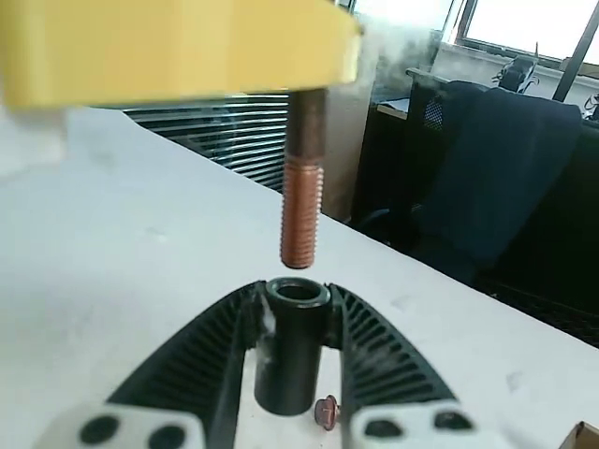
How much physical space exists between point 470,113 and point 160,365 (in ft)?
1.61

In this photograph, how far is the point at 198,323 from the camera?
10.8 cm

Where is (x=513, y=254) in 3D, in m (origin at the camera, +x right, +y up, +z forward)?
(0.282, -0.041, 0.585)

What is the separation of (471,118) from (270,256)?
11.27 inches

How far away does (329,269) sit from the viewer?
1.386ft

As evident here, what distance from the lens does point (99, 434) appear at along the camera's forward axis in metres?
0.07

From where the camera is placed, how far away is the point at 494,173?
1.543 feet

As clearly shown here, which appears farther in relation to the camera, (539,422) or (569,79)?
(569,79)

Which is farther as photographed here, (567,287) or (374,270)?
(567,287)

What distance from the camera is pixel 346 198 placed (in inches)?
68.99

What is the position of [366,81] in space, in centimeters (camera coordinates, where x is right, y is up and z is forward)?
(21.8, 54.1, 159.9)

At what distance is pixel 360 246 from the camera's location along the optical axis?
48.1 centimetres

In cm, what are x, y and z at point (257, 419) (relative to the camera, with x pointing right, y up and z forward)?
(-3.1, -11.8, 25.6)

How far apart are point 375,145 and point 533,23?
46.48 inches

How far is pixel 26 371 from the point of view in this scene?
0.821ft

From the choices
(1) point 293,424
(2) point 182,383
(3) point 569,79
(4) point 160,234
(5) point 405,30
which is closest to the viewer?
(2) point 182,383

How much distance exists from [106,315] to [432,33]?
2276mm

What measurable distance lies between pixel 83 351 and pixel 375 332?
0.24 m

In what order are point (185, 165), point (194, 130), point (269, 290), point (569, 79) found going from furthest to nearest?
point (569, 79)
point (194, 130)
point (185, 165)
point (269, 290)

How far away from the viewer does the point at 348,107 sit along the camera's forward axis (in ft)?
4.98

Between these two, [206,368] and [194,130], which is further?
[194,130]

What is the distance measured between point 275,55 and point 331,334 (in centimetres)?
8.0

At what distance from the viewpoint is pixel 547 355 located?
1.233 ft
